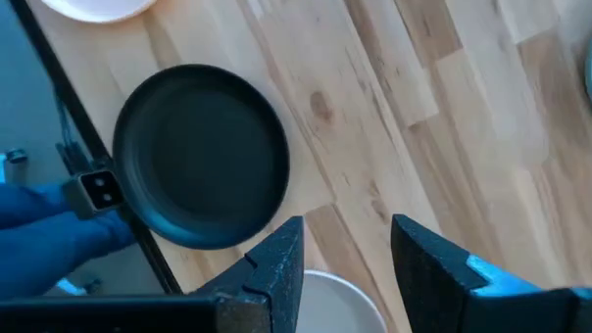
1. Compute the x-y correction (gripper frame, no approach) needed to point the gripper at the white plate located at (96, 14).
left by 9.9 inches and up by 3.9 inches
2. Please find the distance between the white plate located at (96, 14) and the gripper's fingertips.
15.3 inches
